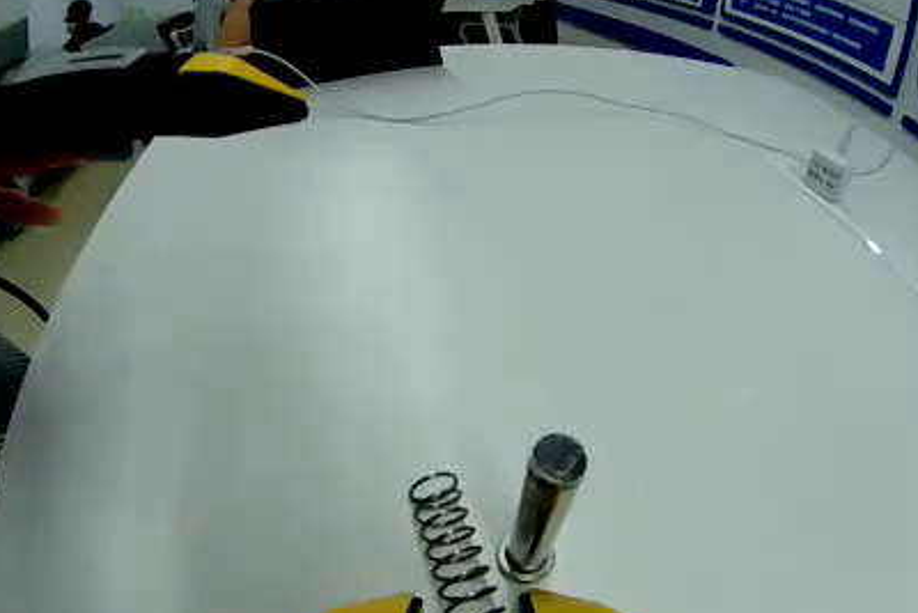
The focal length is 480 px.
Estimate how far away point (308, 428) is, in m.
0.16
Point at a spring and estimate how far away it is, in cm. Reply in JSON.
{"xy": [444, 522], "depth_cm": 13.9}
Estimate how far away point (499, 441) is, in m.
0.16
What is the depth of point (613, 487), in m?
0.15
